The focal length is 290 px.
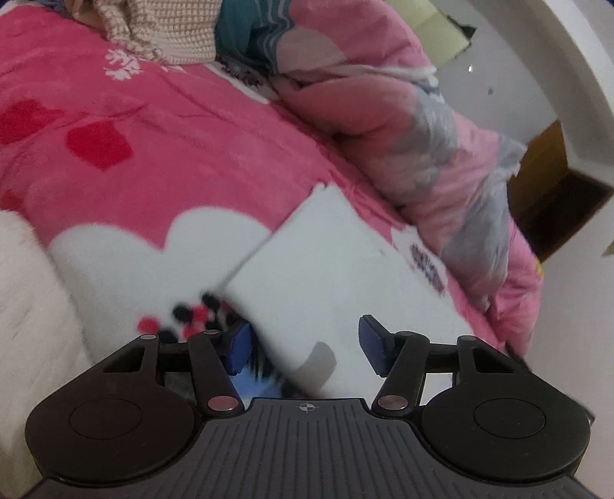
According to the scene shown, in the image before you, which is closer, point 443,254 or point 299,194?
point 299,194

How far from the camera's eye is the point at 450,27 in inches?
58.03

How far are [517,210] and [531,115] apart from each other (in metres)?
0.971

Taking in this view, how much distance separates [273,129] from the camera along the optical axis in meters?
0.398

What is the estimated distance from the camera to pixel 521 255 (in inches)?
28.77

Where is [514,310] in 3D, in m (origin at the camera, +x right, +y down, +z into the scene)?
(0.688, 0.194, 0.760)

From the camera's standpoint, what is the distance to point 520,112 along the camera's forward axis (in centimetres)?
189.8

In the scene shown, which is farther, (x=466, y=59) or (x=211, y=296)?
(x=466, y=59)

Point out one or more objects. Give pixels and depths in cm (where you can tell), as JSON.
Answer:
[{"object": "white garment", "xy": [338, 276]}, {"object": "pink flowered bedspread", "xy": [184, 153], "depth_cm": 18.9}]

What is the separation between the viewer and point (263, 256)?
0.176 m

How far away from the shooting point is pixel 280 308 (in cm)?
15.8

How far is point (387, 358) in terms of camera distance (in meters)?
0.104

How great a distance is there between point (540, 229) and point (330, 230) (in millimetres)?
2803

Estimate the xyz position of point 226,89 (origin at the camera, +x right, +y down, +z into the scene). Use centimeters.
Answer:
(-12.2, -24.7, 37.4)

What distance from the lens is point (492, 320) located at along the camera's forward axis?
0.810 m

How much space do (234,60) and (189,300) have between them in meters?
0.552

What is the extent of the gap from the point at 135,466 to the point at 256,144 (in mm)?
315

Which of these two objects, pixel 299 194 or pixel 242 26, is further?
pixel 242 26
